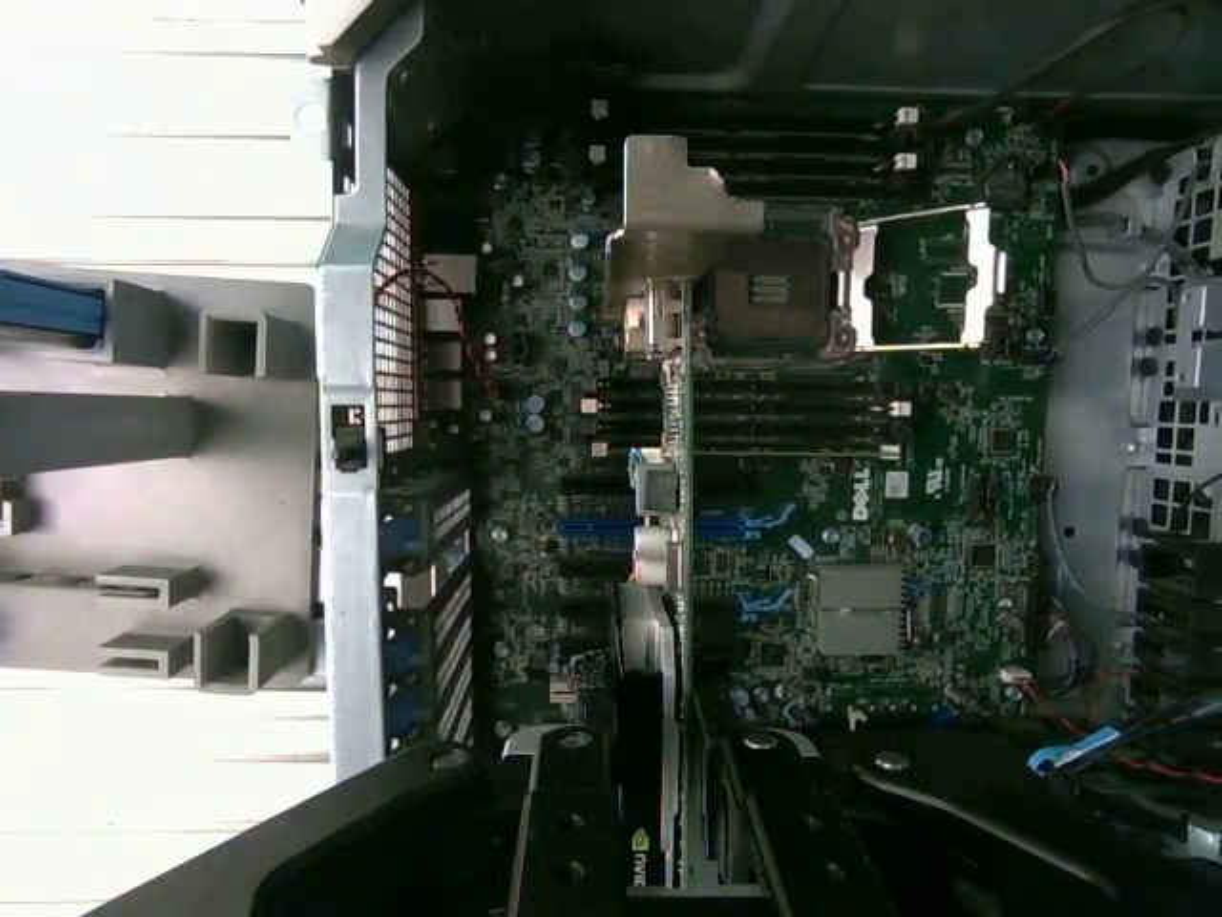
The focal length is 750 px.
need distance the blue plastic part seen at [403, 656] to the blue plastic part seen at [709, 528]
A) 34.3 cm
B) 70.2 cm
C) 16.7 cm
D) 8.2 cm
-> C) 16.7 cm
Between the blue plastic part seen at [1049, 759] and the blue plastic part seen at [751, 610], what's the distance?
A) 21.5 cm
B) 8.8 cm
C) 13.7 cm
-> C) 13.7 cm
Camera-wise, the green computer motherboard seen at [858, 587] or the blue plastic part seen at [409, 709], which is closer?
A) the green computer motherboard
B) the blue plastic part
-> B) the blue plastic part
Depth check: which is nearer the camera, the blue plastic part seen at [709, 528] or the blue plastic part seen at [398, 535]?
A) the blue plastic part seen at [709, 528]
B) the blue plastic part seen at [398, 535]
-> B) the blue plastic part seen at [398, 535]
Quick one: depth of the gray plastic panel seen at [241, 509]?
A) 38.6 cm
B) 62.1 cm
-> A) 38.6 cm
